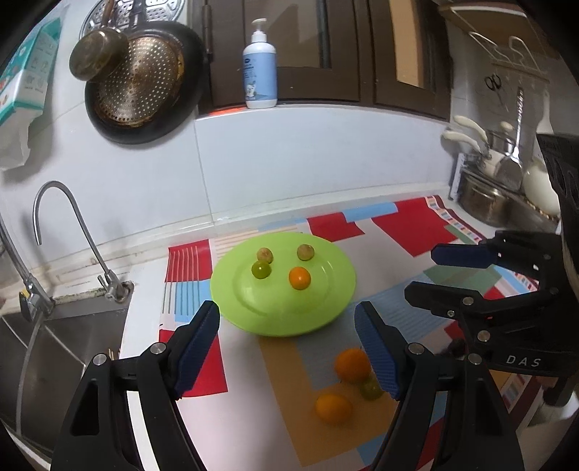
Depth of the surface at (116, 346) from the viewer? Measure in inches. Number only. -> 9.7
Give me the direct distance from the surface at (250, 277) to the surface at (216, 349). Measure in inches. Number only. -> 5.1
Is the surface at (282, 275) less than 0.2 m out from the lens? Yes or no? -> no
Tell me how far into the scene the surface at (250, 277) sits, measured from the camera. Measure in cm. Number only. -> 34.3
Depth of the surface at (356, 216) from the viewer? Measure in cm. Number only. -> 47.5
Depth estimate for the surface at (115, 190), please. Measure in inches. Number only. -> 12.5
